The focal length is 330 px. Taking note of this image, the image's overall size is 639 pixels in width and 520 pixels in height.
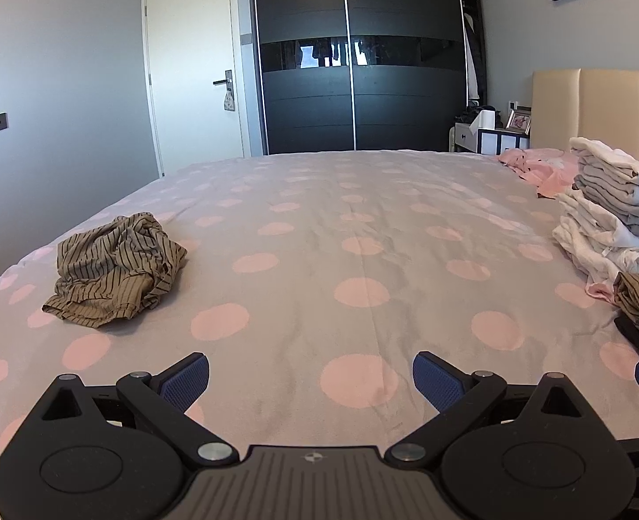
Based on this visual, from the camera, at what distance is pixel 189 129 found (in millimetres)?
2290

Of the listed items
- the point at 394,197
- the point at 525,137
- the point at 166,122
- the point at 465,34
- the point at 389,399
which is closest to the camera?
the point at 389,399

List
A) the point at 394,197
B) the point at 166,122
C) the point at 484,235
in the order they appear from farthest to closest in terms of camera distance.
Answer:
the point at 166,122 > the point at 394,197 > the point at 484,235

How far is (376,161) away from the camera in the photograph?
1.242 metres

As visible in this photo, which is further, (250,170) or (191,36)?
(191,36)

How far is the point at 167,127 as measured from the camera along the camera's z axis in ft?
7.494

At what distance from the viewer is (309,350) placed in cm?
31.4

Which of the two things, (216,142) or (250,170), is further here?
(216,142)

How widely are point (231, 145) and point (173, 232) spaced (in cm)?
192.1

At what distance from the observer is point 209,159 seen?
2.401 m

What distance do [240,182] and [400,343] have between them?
854 mm

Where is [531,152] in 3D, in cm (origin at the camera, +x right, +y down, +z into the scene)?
(87.8, -45.5, 112.1)

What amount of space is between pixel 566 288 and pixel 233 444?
46.9cm

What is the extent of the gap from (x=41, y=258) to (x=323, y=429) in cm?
77.2

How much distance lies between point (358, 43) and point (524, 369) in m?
2.405

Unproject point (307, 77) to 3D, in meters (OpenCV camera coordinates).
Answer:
(-0.083, -1.328, 2.148)

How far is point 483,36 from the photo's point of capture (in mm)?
1872

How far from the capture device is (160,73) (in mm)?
2083

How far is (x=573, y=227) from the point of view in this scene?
0.441 meters

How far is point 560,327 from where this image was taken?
0.310 meters

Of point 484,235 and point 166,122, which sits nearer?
point 484,235

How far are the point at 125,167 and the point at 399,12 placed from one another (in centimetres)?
225.1

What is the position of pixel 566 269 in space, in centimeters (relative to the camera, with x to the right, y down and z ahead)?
(40.4, 0.9, 43.2)
